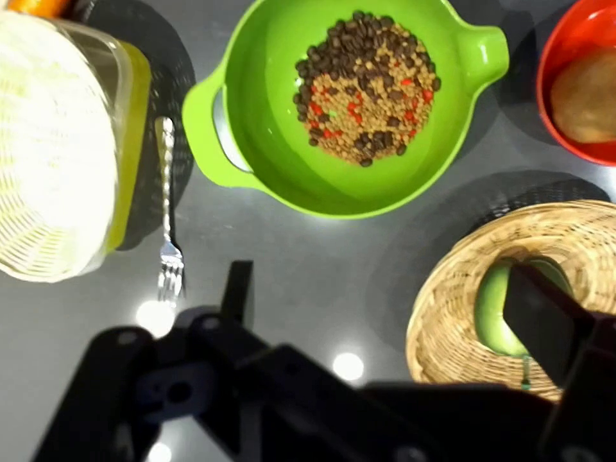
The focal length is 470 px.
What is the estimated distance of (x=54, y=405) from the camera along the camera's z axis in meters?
0.619

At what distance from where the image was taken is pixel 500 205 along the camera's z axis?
0.433 meters

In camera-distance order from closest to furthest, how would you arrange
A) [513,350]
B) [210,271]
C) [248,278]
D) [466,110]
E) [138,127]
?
[248,278] < [466,110] < [513,350] < [138,127] < [210,271]

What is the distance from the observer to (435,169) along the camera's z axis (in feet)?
1.151

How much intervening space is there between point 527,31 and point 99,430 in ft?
1.397

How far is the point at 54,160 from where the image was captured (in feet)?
1.539

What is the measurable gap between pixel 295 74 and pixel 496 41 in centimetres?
17.2

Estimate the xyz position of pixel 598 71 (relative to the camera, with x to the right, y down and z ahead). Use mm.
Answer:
(198, -109, 327)

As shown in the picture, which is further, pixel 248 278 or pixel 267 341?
pixel 267 341

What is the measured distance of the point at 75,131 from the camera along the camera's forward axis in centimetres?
45.6

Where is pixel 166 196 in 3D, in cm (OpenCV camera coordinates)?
(-14.7, -3.6, 48.4)

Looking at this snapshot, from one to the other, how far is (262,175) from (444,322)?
0.755ft

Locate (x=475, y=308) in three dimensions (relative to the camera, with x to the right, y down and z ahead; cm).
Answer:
(14.4, 6.6, 40.8)

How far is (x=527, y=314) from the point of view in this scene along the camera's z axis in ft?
0.491

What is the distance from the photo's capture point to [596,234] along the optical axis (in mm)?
406

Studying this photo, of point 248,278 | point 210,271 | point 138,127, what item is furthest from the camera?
point 210,271

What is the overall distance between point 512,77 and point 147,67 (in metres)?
0.324

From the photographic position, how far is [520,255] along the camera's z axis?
1.432 ft

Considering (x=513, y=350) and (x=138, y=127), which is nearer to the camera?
(x=513, y=350)

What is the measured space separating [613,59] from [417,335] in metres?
0.258

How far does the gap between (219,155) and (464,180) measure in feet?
0.724

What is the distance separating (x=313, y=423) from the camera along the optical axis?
7.8 centimetres

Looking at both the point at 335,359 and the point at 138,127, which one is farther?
the point at 335,359
